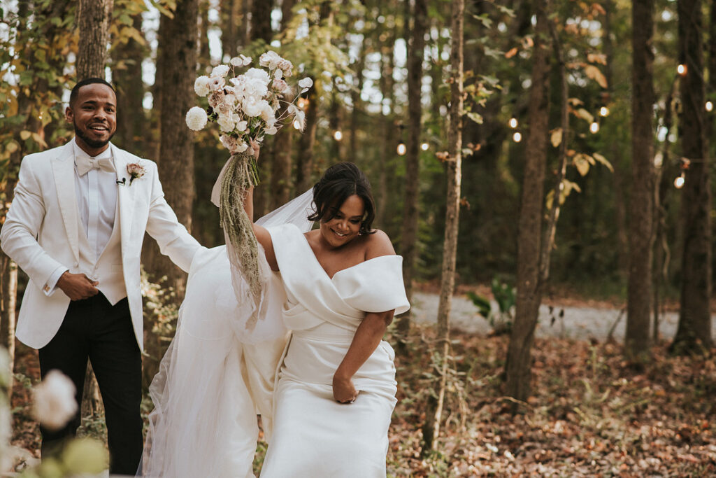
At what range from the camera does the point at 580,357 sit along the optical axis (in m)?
9.72

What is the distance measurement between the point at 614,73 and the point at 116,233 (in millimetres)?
24607

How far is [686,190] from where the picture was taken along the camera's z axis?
934 centimetres

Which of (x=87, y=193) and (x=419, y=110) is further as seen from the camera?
(x=419, y=110)

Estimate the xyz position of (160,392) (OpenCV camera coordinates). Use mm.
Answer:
(-1040, 810, 3404)

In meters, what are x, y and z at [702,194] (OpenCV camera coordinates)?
(4.87, -0.62, 9.14)

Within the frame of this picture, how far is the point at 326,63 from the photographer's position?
22.6 ft

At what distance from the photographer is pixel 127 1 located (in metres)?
5.23

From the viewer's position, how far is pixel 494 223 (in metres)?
21.5

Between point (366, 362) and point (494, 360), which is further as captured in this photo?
point (494, 360)

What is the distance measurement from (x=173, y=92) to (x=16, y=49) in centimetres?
144

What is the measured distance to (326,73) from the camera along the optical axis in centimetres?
695

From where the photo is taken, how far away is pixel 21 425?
18.0 feet

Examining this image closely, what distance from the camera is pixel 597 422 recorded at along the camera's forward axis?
6414 millimetres

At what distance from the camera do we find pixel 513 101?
753cm

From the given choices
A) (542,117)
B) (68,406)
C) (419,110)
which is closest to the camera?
(68,406)

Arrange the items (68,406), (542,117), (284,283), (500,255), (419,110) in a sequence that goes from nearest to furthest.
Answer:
(68,406) → (284,283) → (542,117) → (419,110) → (500,255)

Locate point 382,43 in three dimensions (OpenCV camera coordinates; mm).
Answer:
(612, -4826, 15938)

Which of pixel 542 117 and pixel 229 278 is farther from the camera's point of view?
pixel 542 117

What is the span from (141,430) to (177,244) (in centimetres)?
100

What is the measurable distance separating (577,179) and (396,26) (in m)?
8.08

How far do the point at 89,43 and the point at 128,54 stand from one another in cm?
682

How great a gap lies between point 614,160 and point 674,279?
161 inches
